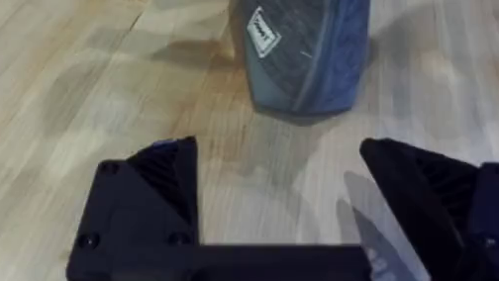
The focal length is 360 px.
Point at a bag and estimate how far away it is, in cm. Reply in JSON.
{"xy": [305, 27], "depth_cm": 22.6}
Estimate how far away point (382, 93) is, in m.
0.279
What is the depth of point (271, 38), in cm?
24.9
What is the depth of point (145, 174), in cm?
15.1
